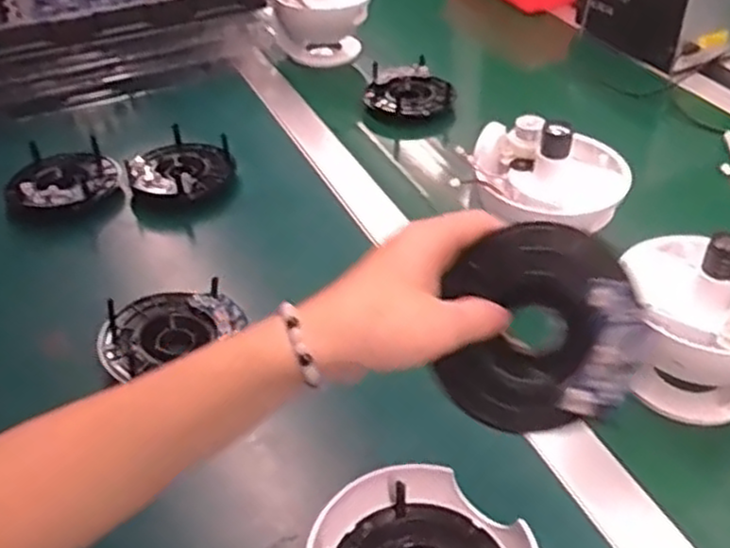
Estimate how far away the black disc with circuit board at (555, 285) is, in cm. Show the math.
Edge pixels: (434, 364), (640, 362)
Physical size ~ 9.9 cm
Apparent size = sqrt((640 - 434)**2 + (364 - 362)**2) = 206 px
Focal length ~ 750 px
Distance = focal length * physical size / apparent size = 750 * 9.9 / 206 = 36.0 cm
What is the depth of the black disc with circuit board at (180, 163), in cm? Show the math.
Edge pixels: (124, 163), (235, 163)
Physical size ~ 10.6 cm
Apparent size = 235 - 124 = 111 px
Distance = focal length * physical size / apparent size = 750 * 10.6 / 111 = 71.6 cm
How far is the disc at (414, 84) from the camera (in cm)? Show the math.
Edge pixels: (363, 94), (455, 94)
Physical size ~ 10.3 cm
Apparent size = 455 - 363 = 92 px
Distance = focal length * physical size / apparent size = 750 * 10.3 / 92 = 84.0 cm
